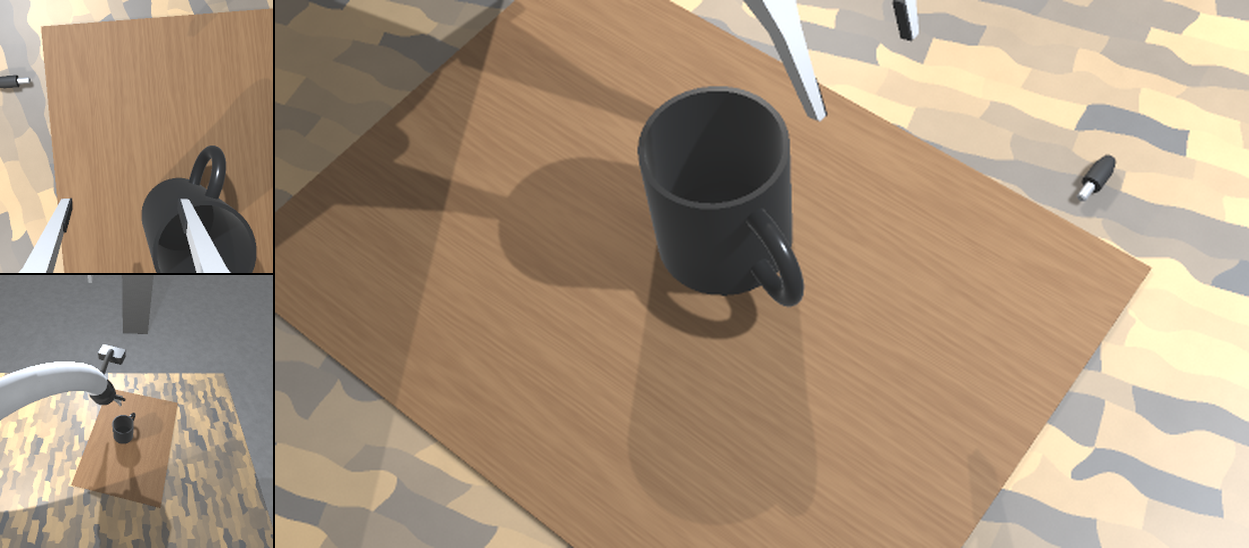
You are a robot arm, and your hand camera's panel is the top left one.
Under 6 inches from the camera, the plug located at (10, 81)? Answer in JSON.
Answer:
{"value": false}
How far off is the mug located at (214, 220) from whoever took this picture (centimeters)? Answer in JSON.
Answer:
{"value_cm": 27.3}
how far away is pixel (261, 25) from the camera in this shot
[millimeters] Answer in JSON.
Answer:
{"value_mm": 275}
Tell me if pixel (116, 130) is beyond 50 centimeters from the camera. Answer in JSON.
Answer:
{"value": false}
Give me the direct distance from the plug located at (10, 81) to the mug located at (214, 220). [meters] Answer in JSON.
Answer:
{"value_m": 0.226}
